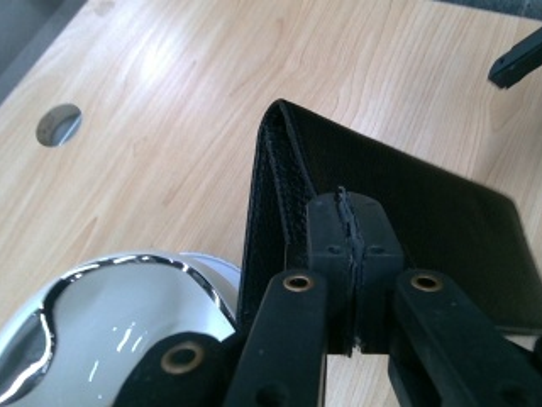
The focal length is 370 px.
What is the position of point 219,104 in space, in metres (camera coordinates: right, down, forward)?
(-0.056, -0.110, 0.414)

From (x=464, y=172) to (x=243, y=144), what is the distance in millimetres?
210

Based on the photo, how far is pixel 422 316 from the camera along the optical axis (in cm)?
6.1

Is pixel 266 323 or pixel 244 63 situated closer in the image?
pixel 266 323

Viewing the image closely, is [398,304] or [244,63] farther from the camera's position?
[244,63]

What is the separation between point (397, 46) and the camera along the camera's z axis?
33.5 centimetres

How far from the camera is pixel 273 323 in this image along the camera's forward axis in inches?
2.51

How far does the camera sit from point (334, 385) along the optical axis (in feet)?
0.857

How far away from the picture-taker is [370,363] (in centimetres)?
25.6

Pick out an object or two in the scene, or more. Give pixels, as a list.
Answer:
- shiny chrome-and-white dish (104,326)

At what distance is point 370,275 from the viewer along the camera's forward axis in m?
0.079

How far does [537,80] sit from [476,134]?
2.46 inches

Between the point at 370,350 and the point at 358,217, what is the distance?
0.104ft

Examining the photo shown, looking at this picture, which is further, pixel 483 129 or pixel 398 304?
pixel 483 129

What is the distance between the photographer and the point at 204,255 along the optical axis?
0.350m

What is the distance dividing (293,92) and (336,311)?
0.321 metres

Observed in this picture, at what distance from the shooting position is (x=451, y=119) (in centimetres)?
28.7

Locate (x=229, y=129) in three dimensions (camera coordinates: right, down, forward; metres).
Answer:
(-0.043, -0.078, 0.394)
